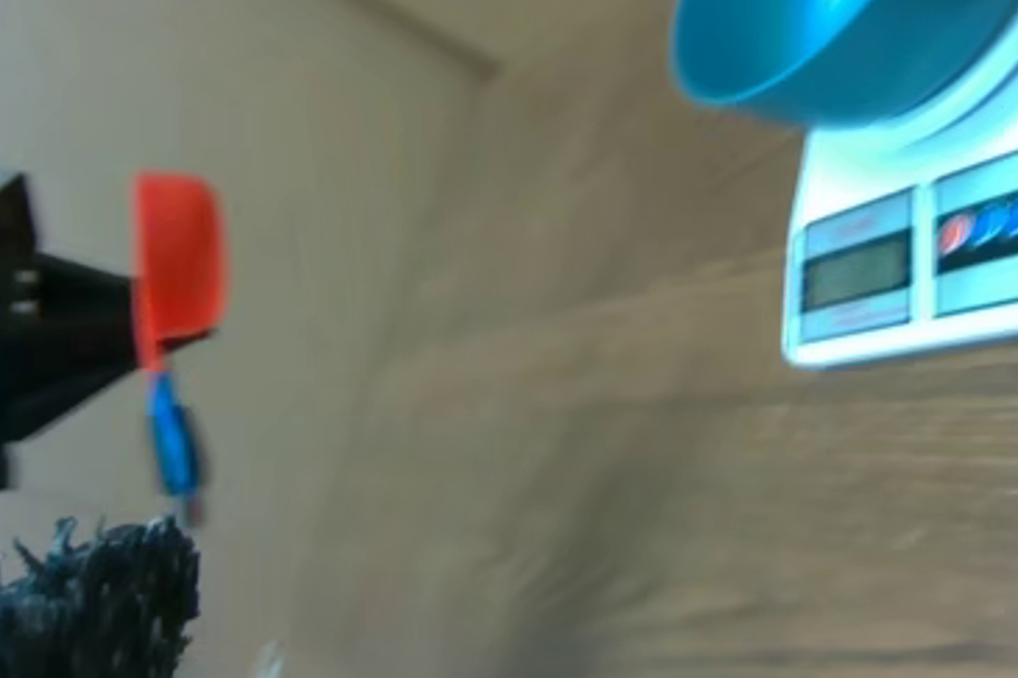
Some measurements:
**Camera distance of the white scale in cm?**
about 32.6 cm

**What's your best estimate of how long the orange-red scoop is in cm?**
about 6.0 cm

